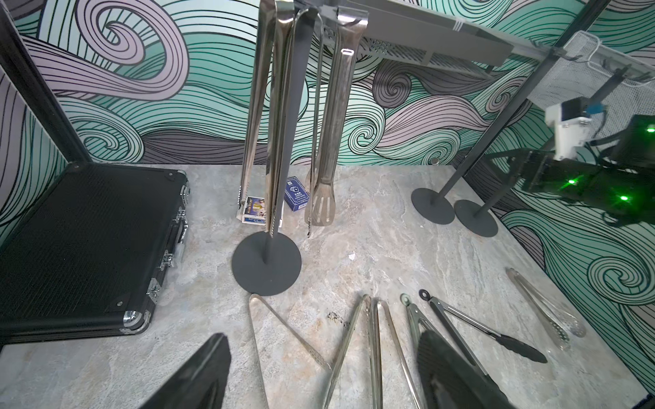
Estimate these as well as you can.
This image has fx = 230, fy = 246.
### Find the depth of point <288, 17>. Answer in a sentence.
From the viewpoint of this photo, point <288, 17> is 0.175m away.

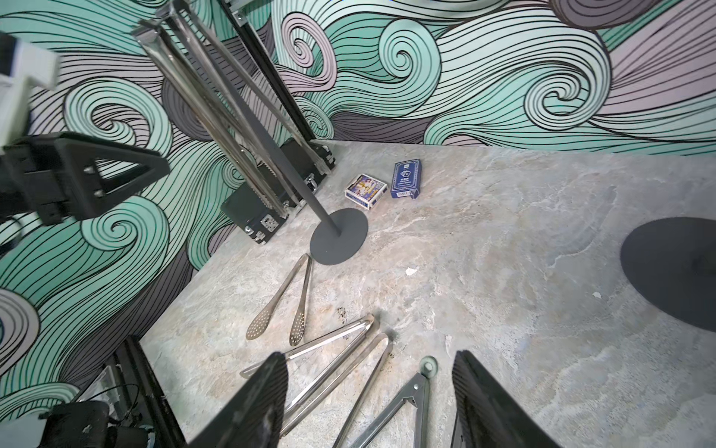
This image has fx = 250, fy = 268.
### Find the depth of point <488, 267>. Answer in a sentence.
From the viewpoint of this photo, point <488, 267> is 0.402m away.

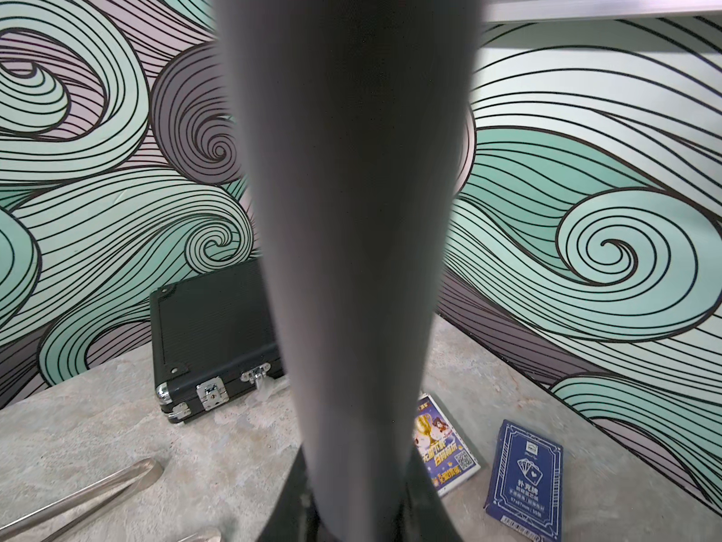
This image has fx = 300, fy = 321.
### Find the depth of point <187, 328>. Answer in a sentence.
From the viewpoint of this photo, point <187, 328> is 0.408m away.

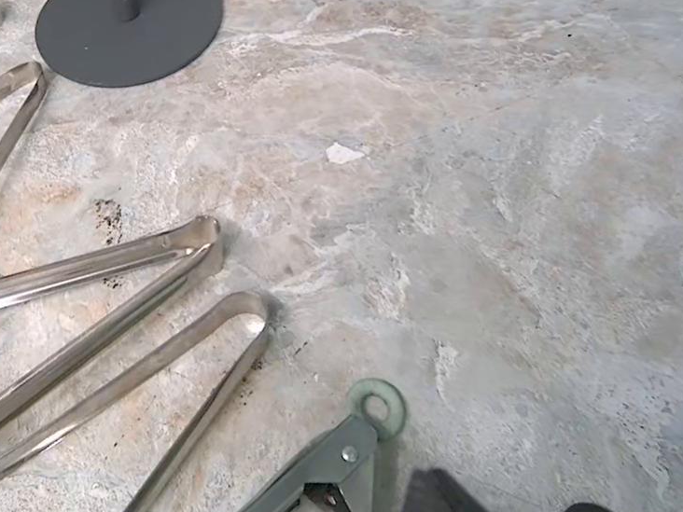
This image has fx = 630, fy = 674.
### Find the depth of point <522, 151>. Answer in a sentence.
From the viewpoint of this photo, point <522, 151> is 0.409m away.

